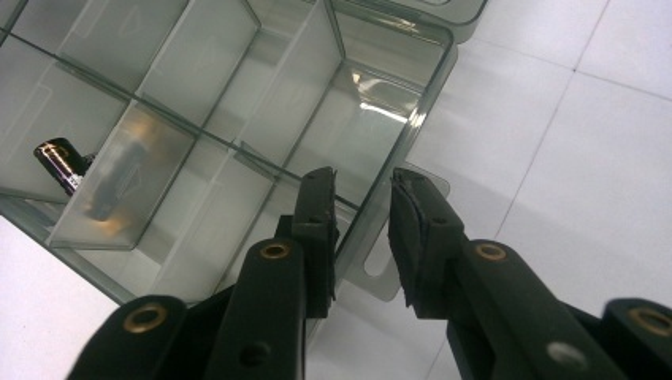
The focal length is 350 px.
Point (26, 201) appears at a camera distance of 15.4 centimeters.
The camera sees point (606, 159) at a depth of 13.1 centimeters.
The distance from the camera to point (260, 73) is 16.8 centimeters.
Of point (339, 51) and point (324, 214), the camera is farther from point (339, 51).
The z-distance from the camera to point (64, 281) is 16.7 centimeters.
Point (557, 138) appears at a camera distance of 13.6 centimeters.
